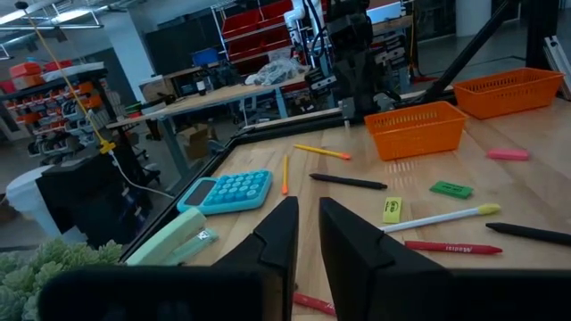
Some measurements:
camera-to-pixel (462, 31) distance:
463 centimetres
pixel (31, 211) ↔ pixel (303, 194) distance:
278 centimetres
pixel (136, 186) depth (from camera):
270 centimetres
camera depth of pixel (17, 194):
224 centimetres
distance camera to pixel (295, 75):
246 centimetres
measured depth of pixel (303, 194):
47 centimetres
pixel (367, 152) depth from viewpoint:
55 centimetres
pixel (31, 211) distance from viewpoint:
229 centimetres
